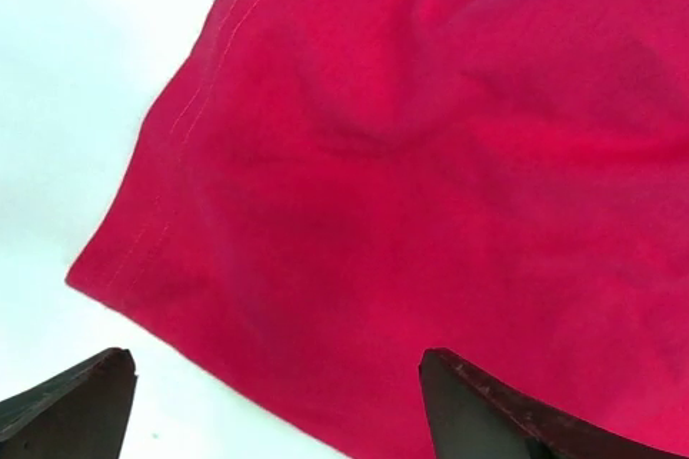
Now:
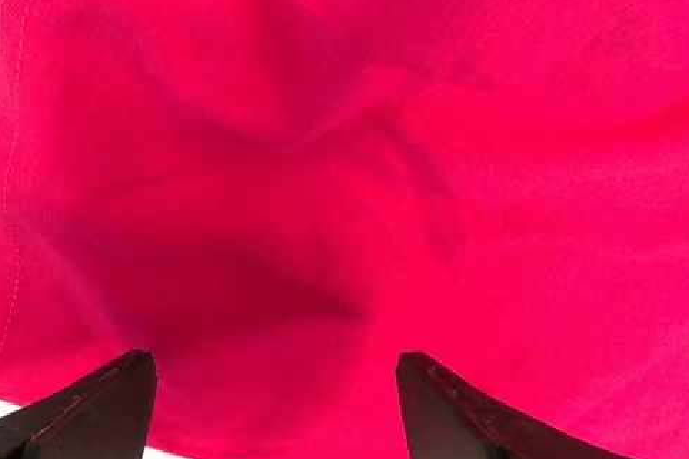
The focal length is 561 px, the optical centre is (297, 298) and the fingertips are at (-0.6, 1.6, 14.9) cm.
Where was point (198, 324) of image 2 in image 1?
[294, 285]
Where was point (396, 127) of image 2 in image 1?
[471, 137]
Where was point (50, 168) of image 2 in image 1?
[218, 136]
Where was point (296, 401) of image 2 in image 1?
[357, 375]
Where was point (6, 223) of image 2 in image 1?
[174, 175]
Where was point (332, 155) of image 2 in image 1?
[420, 155]
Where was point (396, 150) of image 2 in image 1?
[469, 158]
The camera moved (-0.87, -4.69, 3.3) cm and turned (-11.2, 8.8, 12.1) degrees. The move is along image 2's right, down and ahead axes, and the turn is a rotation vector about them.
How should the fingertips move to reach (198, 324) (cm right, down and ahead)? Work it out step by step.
Same point in image 1: (294, 285)
Lens distortion: small
With the camera's turn undone = (294, 285) rotated by (11.2, -8.8, -12.1) degrees = (192, 183)
Shift in y = 183 - 324 = -141 px
Pixels from centre = 183 - 298 = -115 px
Depth = (focal length · move down - pixels from centre · move ahead) / shift = (561 · (-4.69) - (-115) · 3.3) / (-141) = (-2631.09 - (-379.5)) / (-141) = -2251.59 / (-141) = 16.0 cm
Right of the camera = (x - centre x) · depth / focal length = (198 - 297) · 16.0 / 561 = -2.8 cm
Down from the camera = (y - centre y) · depth / focal length = (324 - 298) · 16.0 / 561 = 0.7 cm
Offset = (right, down, depth) - fingertips = (-2.8, 0.7, 16.0) - (-0.6, 1.6, 14.9) = (-2.2, -0.9, 1.1) cm
Between the fingers? maybe
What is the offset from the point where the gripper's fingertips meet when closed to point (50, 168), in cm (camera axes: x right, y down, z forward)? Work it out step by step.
Same point in image 1: (218, 136)
Lens distortion: small
With the camera's turn undone = (218, 136) rotated by (11.2, -8.8, -12.1) degrees = (68, 33)
Shift in y = 33 - 168 = -135 px
Pixels from centre = 33 - 298 = -265 px
Depth = (focal length · move down - pixels from centre · move ahead) / shift = (561 · (-4.69) - (-265) · 3.3) / (-135) = (-2631.09 - (-874.5)) / (-135) = -1756.59 / (-135) = 13.0 cm
Right of the camera = (x - centre x) · depth / focal length = (50 - 297) · 13.0 / 561 = -5.7 cm
Down from the camera = (y - centre y) · depth / focal length = (168 - 298) · 13.0 / 561 = -3.0 cm
Offset = (right, down, depth) - fingertips = (-5.7, -3.0, 13.0) - (-0.6, 1.6, 14.9) = (-5.1, -4.6, -1.9) cm
Between the fingers? no
